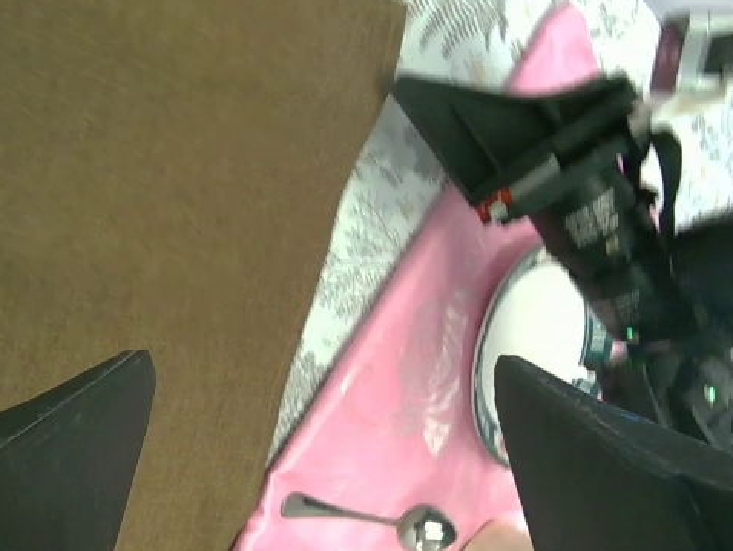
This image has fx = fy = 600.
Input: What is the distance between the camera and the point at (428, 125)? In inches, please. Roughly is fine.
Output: 13 in
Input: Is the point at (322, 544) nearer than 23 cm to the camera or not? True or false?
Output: False
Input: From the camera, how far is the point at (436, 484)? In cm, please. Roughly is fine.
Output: 46 cm
